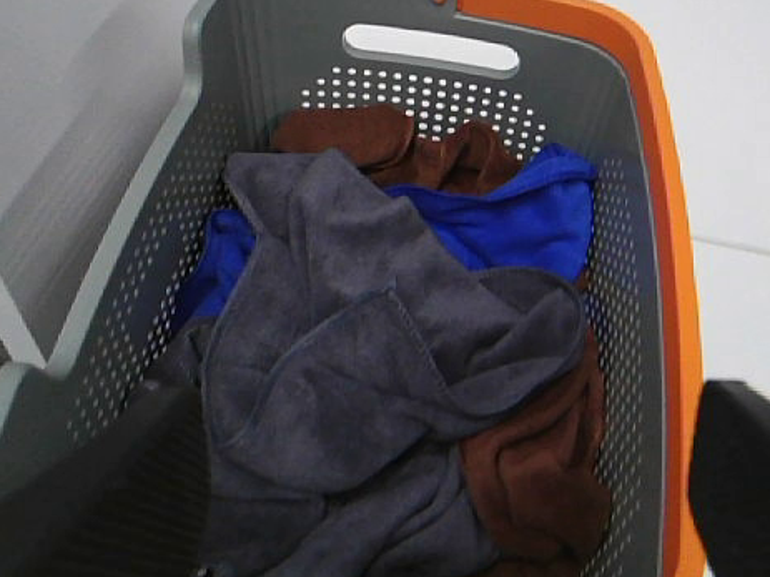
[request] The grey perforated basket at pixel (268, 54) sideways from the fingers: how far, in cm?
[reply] Left: 11 cm
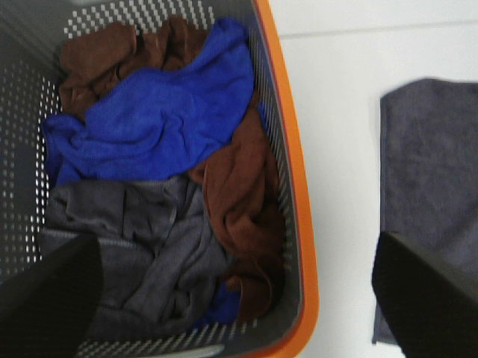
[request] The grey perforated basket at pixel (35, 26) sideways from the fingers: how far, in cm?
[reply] Left: 21 cm
